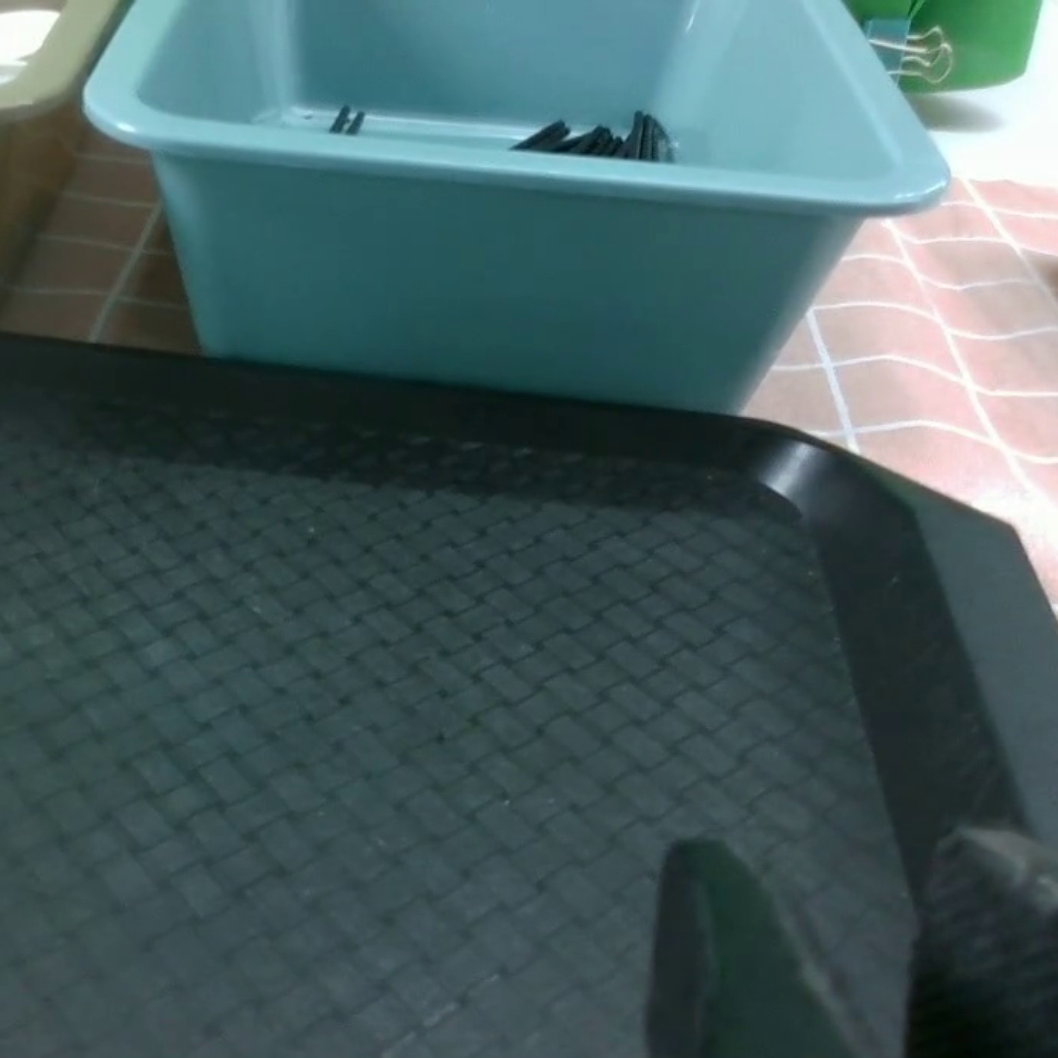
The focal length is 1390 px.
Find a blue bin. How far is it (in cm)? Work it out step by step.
Position in the image: (397, 250)
Endpoints: (166, 206), (928, 206)
Span in pixels = 928 - 166 = 762 px
Actual span: about 19.2 cm
Depth = focal length * actual span / span in pixels = 1390 * 19.2 / 762 = 35.0 cm
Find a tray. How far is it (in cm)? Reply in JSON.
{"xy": [9, 718], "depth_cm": 31.0}
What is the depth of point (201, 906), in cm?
27.0
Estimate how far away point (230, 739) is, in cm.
30.6
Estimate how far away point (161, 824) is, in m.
0.286
